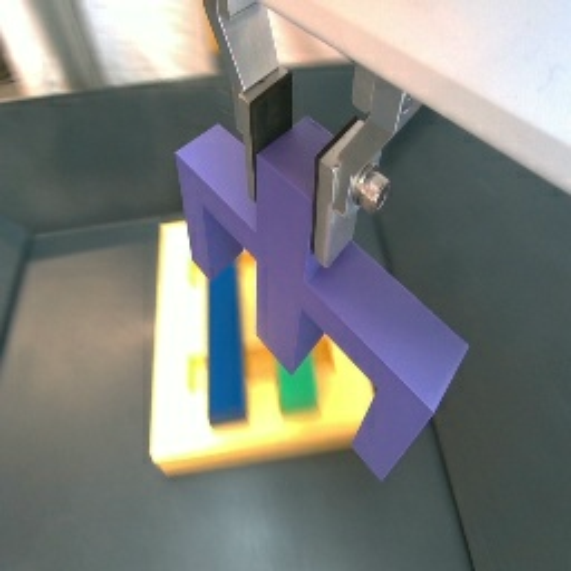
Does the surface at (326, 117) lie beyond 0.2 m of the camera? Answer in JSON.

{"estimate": true}

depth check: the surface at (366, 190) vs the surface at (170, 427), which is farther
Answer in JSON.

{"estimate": "surface at (170, 427)"}

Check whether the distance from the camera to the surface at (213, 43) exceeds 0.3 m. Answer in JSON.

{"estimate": true}

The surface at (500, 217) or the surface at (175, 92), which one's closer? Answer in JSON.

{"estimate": "surface at (500, 217)"}

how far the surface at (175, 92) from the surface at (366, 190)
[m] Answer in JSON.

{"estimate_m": 0.405}

